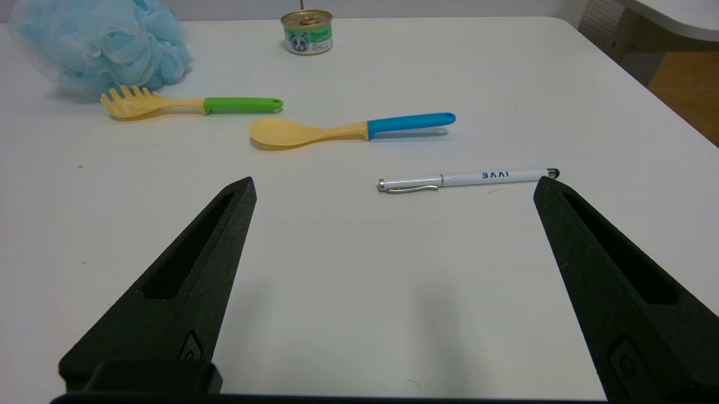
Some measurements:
<question>Is the surface at column 521, row 341 more remote from the camera than the pouf at column 98, row 41?
a: No
b: Yes</question>
<answer>a</answer>
<question>Report the depth value at the surface at column 610, row 183.
a: 123.6 cm
b: 27.7 cm
c: 58.5 cm
d: 260.9 cm</question>
<answer>b</answer>
<question>Distance from the surface at column 93, row 198 to the pouf at column 98, row 41?
a: 9.5 cm
b: 16.0 cm</question>
<answer>b</answer>
<question>How long would a straight line from the surface at column 610, row 183 to the surface at column 30, row 230 be?
a: 90.1 cm
b: 42.4 cm
c: 131.3 cm
d: 61.8 cm</question>
<answer>b</answer>
